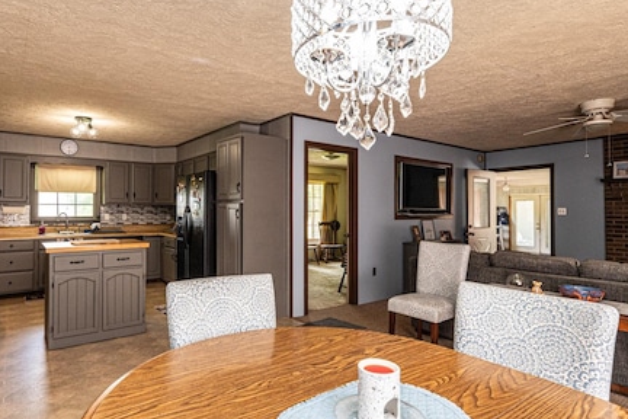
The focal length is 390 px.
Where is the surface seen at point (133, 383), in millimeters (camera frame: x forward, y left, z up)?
(1030, 504, -481)

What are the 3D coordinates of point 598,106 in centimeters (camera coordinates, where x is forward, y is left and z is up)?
(403, -264, 97)

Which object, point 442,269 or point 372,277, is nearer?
point 442,269

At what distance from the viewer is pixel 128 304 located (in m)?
3.50

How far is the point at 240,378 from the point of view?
3.60ft

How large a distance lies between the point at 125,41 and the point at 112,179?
165 inches

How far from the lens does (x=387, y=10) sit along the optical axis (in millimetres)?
1139

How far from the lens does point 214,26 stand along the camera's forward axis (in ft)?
7.29

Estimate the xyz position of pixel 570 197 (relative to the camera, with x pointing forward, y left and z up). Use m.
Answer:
(6.37, -3.79, 0.19)

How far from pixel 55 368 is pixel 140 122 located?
297 cm

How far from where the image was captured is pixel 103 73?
115 inches

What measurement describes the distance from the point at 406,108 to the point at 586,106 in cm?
353

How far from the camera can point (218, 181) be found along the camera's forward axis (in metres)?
4.59

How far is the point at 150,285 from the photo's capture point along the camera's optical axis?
231 inches

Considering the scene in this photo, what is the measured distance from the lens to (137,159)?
247 inches

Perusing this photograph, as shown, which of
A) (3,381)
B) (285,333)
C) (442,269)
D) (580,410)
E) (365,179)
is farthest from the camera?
(365,179)

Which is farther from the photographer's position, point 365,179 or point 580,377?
point 365,179

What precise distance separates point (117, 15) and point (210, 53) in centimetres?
67

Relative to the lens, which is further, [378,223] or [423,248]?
[378,223]

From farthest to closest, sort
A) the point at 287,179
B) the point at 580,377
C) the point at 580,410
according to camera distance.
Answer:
the point at 287,179, the point at 580,377, the point at 580,410

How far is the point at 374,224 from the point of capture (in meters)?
5.36

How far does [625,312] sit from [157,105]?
4.01 m

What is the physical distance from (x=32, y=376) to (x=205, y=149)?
3.55 meters
